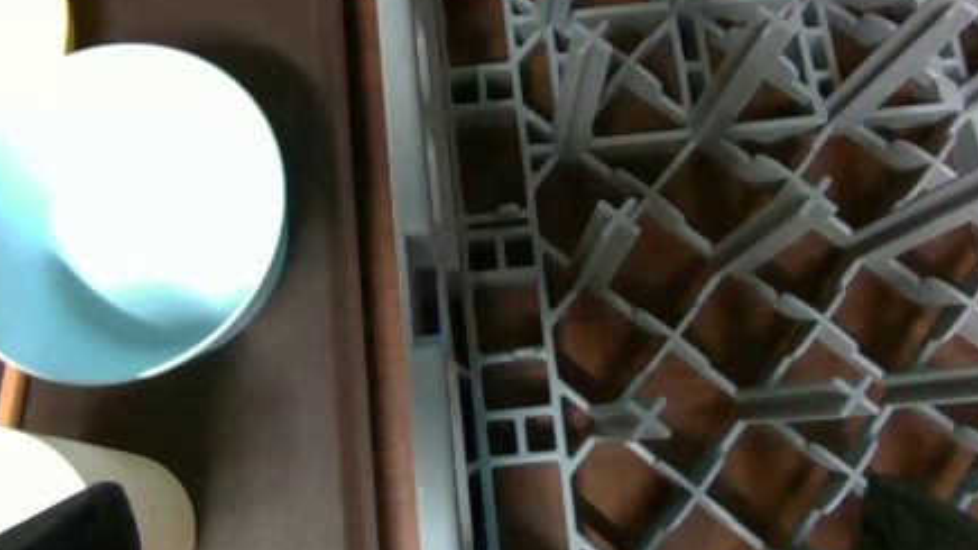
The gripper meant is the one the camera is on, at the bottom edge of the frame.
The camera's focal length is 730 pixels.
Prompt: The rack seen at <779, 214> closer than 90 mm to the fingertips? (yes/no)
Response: No.

